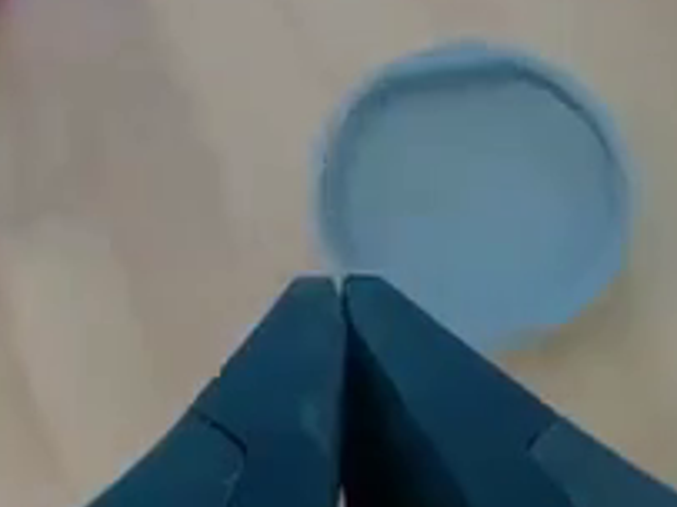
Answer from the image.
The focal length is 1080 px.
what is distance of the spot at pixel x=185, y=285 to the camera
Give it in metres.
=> about 0.424 m
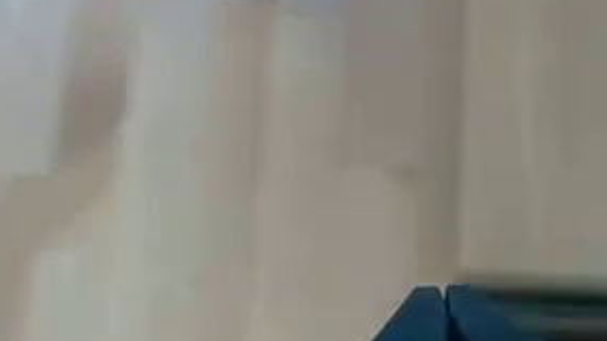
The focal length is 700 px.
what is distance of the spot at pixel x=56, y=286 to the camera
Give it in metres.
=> about 0.436 m
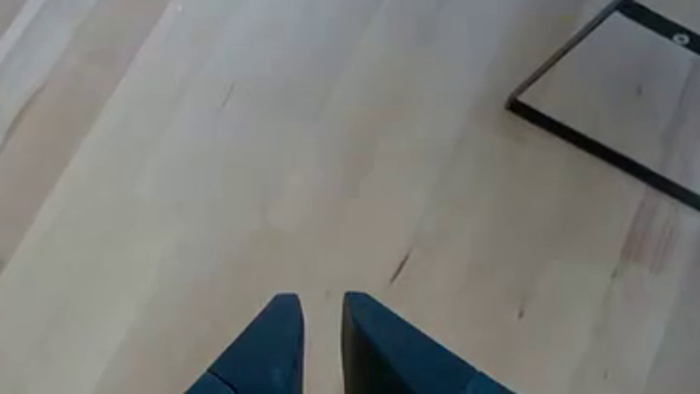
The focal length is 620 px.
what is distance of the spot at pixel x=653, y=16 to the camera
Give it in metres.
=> about 0.346 m
